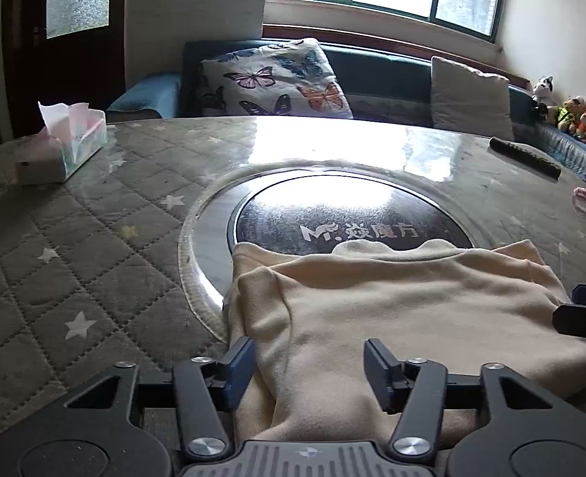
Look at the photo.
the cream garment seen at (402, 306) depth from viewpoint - 21.7 cm.
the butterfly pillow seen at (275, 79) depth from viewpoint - 144.7 cm.
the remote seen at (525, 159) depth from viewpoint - 57.5 cm.
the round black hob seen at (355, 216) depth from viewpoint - 33.4 cm.
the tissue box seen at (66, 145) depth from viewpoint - 33.9 cm.
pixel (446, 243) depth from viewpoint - 30.9 cm.
